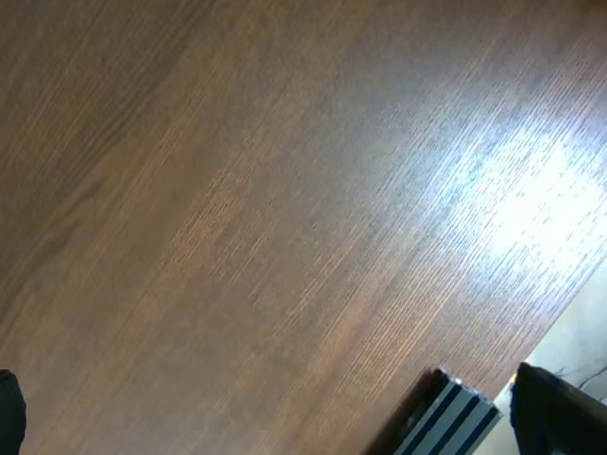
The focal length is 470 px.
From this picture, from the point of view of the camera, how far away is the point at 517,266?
419 millimetres

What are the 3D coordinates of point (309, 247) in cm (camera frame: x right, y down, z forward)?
(0.4, 1.7, 38.7)

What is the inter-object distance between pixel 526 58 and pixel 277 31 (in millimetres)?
196

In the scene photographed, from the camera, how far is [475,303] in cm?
41.9

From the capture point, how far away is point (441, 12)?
370 millimetres

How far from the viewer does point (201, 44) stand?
1.131 feet

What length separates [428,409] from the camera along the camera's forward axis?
42.0 centimetres

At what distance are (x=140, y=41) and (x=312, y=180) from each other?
0.17 m

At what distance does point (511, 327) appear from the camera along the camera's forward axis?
0.43m

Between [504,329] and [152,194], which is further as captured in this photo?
[504,329]

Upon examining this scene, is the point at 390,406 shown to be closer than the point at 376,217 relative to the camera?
No

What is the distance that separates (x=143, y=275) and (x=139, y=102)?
13.6 centimetres

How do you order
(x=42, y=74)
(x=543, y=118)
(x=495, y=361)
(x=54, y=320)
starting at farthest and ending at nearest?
(x=495, y=361) > (x=543, y=118) > (x=54, y=320) > (x=42, y=74)

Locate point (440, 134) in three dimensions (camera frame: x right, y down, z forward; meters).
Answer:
(0.107, -0.074, 0.387)

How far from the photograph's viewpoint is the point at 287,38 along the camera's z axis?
35.4 centimetres

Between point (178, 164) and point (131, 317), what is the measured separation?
0.13 meters

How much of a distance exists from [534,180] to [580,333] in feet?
3.41

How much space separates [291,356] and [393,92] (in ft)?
0.76

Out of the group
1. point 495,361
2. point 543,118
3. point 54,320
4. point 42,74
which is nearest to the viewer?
point 42,74

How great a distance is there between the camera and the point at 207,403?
0.40m

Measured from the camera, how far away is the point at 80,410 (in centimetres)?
38.2

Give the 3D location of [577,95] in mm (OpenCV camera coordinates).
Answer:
(215, -105, 399)

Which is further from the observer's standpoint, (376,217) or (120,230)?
(376,217)
